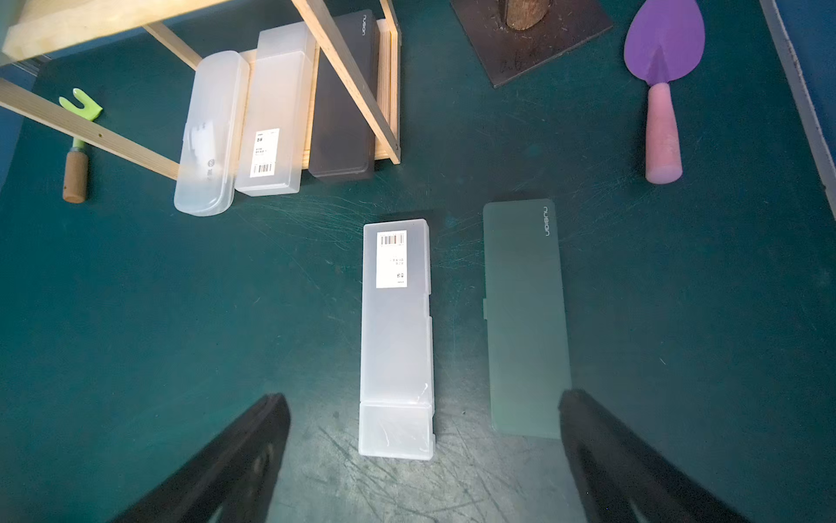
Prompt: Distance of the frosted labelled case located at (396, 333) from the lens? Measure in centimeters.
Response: Approximately 29.6 centimeters.

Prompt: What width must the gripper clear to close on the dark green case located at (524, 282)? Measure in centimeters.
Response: My estimate is 7.0 centimeters.

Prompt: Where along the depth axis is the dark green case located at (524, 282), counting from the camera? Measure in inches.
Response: Its depth is about 11.1 inches.

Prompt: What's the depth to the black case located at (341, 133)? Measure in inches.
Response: It's roughly 13.1 inches from the lens.

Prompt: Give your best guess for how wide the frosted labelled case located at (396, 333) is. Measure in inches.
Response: Just about 2.8 inches.

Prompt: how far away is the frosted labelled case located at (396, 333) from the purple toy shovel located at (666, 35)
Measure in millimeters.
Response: I'd say 411 millimeters.

